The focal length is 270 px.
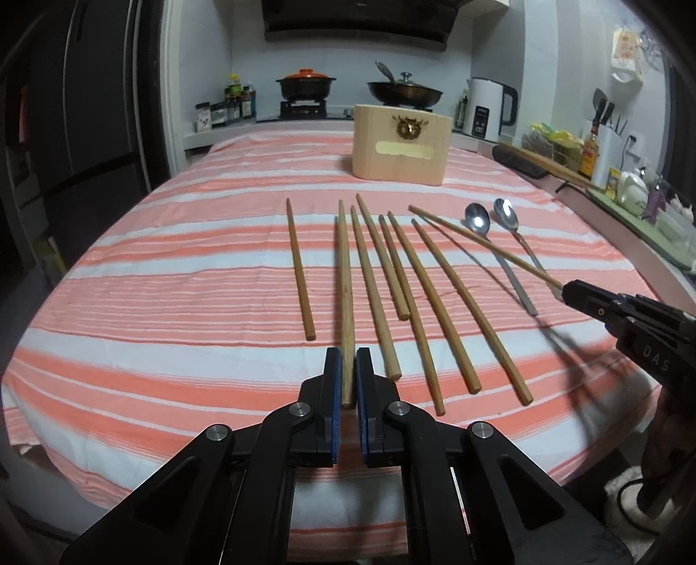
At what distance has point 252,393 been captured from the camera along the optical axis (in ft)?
0.427

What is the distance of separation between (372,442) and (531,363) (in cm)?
14.6

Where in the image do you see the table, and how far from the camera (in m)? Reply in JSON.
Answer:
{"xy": [174, 244], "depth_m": 0.249}

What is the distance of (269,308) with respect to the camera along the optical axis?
0.598ft

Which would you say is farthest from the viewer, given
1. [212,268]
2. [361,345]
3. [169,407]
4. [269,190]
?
[269,190]

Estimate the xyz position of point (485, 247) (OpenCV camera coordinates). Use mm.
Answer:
(153, -44, 264)

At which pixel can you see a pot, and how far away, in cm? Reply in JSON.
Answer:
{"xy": [307, 85], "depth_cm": 82.5}

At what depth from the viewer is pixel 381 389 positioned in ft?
0.282

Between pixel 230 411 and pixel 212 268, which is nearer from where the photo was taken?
pixel 230 411

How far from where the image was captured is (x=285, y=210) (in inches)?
12.27

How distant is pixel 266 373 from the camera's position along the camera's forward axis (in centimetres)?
14.1

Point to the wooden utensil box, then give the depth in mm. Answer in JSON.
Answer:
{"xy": [400, 150], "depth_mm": 387}

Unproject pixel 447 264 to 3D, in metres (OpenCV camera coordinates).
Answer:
(0.091, -0.021, 0.229)

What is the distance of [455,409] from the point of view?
0.408 ft

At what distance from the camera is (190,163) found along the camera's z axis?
76.9cm

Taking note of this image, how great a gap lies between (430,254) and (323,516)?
22.8 cm

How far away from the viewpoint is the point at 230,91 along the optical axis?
3.006ft

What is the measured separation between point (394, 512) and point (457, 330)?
0.123m

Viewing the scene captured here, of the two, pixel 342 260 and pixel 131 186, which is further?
pixel 131 186

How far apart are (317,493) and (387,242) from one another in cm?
21.9
